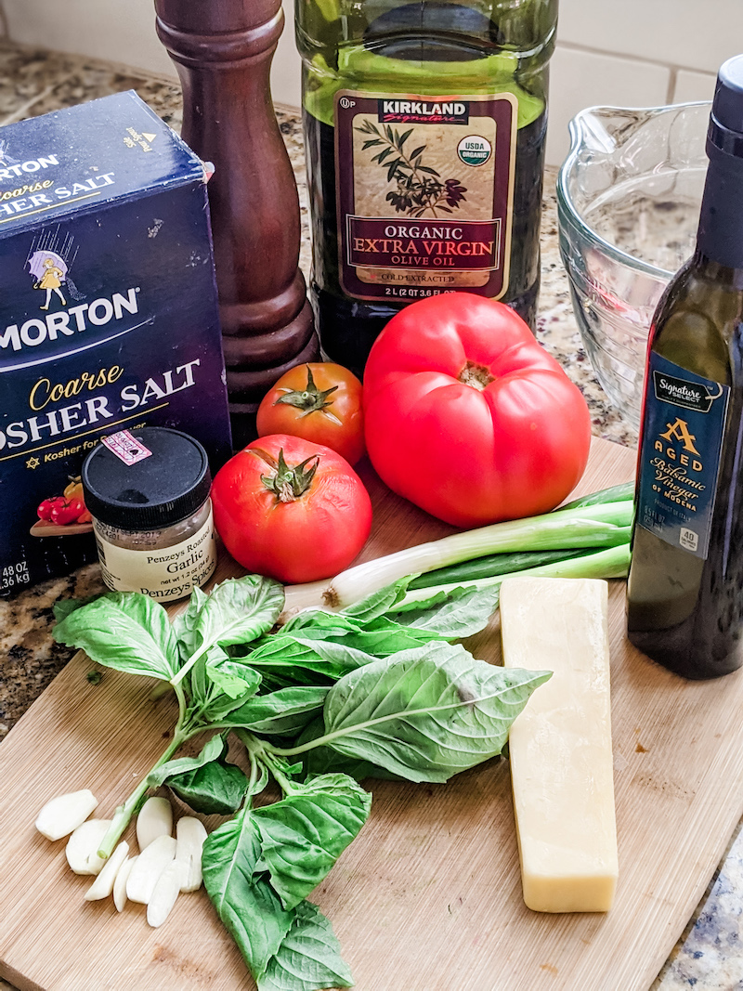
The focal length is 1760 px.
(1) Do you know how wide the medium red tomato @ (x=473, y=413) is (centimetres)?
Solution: 9.6 cm
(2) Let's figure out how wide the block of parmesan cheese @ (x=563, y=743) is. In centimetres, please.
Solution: 3.4 cm
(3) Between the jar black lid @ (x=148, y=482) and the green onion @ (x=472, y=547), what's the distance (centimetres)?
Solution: 12.8 cm
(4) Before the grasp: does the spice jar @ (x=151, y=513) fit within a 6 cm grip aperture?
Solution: Yes
